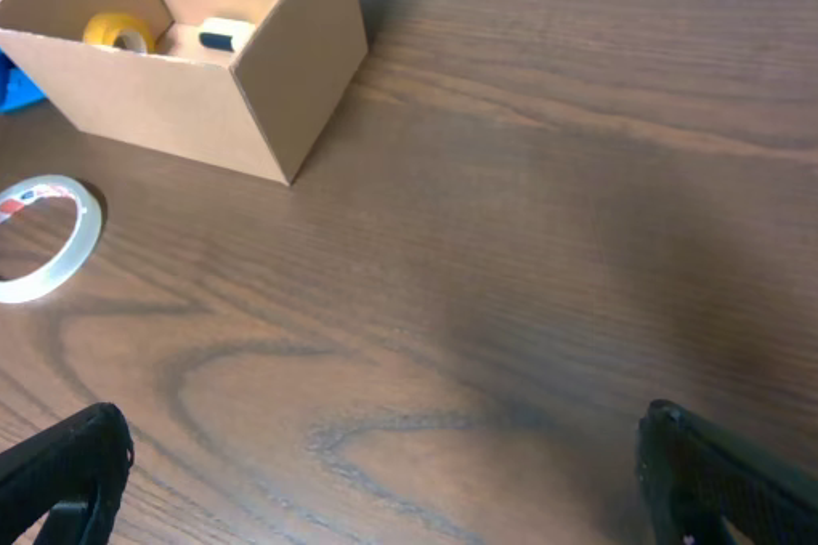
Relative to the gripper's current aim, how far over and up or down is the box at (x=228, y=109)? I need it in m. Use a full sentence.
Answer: Getting the TCP in line with the box takes 0.085 m left and 0.024 m up.
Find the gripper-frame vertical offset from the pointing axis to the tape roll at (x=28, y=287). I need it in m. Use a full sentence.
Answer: In the tool frame, the vertical correction needed to align with the tape roll at (x=28, y=287) is 0.084 m down.
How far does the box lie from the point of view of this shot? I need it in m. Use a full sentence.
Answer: As far as I can tell, the box is 0.289 m from the camera.
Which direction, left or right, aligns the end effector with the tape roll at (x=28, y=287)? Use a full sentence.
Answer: From the hand's current position, the tape roll at (x=28, y=287) is to the left.
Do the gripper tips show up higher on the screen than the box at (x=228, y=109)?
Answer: No.
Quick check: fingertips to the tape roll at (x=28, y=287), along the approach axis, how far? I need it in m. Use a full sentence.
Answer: Ignoring sideways offset, the tape roll at (x=28, y=287) is ahead of the fingertips along the gripper's axis by 0.215 m.
